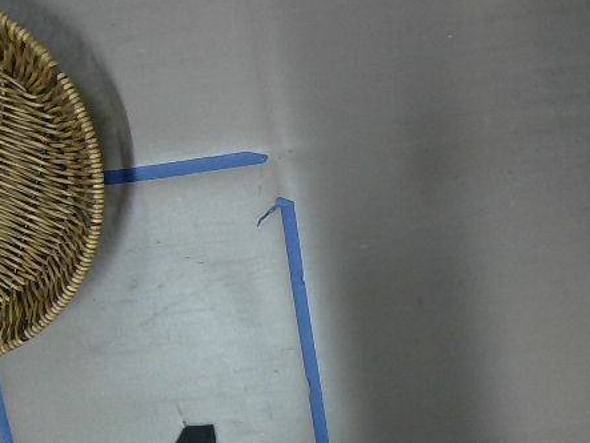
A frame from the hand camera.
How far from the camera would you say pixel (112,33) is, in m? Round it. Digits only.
0.43
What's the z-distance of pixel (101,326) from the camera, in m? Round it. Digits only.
0.46
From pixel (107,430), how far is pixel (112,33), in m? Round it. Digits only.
0.29
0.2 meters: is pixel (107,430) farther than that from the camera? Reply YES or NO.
YES.
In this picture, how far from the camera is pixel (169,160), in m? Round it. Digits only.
0.44
